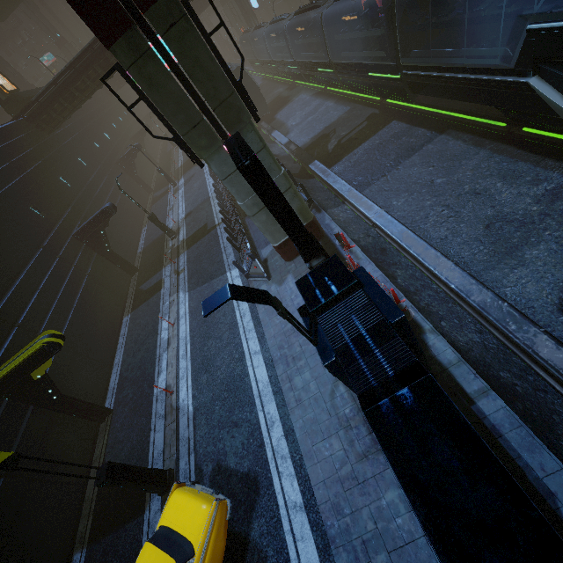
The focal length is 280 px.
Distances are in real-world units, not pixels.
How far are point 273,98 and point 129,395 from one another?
3664 centimetres

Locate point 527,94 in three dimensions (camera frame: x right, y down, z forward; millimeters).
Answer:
(8134, -6184, 9312)

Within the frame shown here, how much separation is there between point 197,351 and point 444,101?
1755 centimetres

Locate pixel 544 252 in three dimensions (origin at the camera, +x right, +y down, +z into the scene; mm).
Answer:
(8021, -897, 8570)

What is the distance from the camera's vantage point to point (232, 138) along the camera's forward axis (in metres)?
7.62

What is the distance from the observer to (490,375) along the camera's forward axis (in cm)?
708

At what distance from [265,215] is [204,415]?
315 inches

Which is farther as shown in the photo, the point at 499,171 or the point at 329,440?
the point at 499,171

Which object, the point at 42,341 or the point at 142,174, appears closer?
the point at 42,341

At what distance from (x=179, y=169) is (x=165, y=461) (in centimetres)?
3370

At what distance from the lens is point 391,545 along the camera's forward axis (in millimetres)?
5875

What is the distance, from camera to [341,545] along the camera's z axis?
6301 millimetres

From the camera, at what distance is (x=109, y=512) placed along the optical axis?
1028 cm

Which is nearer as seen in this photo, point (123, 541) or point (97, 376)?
point (123, 541)

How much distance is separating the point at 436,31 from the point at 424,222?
9946 mm

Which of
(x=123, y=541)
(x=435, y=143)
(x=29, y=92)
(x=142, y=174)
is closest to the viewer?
(x=123, y=541)

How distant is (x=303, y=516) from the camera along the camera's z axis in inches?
276

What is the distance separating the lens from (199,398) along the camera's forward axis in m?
11.2

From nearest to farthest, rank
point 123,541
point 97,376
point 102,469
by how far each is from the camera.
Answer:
point 102,469 < point 123,541 < point 97,376

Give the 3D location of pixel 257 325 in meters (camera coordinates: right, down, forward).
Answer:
(-1.02, 1.83, 11.82)

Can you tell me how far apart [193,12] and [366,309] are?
888 cm

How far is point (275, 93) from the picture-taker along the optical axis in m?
36.1

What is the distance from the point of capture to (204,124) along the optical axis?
347 inches
